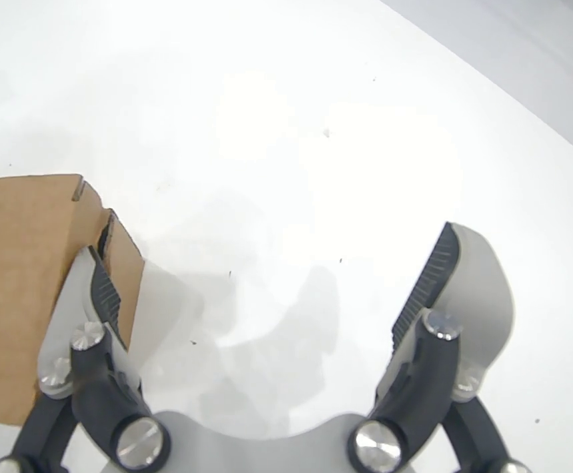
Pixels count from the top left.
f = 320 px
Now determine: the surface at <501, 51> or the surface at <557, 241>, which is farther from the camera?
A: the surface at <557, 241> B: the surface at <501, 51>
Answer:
B
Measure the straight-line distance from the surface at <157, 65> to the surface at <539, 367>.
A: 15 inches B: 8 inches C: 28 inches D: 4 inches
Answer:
A
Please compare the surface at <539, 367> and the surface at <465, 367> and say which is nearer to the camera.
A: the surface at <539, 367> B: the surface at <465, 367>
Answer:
B
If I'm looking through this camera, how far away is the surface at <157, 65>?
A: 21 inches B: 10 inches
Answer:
B
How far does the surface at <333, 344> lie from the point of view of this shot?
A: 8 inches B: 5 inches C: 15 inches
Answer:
A
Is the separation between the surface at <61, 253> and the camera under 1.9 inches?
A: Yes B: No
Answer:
B
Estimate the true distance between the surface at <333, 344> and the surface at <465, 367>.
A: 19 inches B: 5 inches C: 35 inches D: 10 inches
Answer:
B
